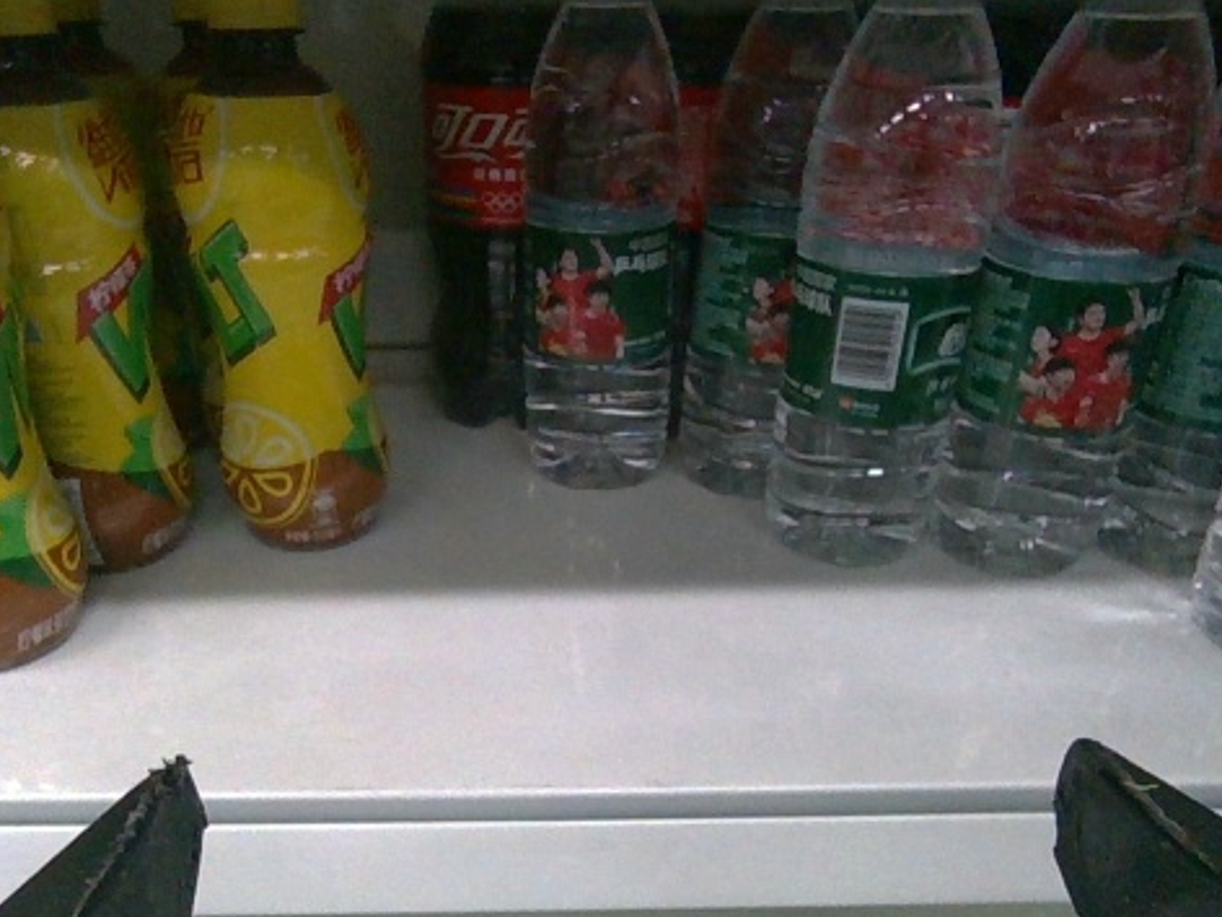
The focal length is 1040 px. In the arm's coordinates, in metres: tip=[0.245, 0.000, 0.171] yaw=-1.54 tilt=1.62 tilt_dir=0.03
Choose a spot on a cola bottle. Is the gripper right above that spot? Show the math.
Cola bottle: at (482, 216)
Going straight down, the gripper lands: below the picture
Gap right in the picture ≈ -0.025 m
Gap up in the picture ≈ 0.408 m
Picture right, in the arm's axes = (cos(yaw), sin(yaw)) = (cos(-1.54), sin(-1.54)) = (0.031, -1.000)
Picture up, in the arm's axes = (-sin(yaw), cos(yaw)) = (1.000, 0.031)
Move = gap right × picture right + gap up × picture up = -0.025 × (0.031, -1.000) + 0.408 × (1.000, 0.031) = (0.407, 0.038) m
Target = tip + move = (0.245, 0.000) + (0.407, 0.038) = (0.652, 0.038) m
Length of the move = √(0.407² + 0.038²) = 0.409 m
Lined up (within 0.02 m)? 0.409 ≥ 0.02, so no
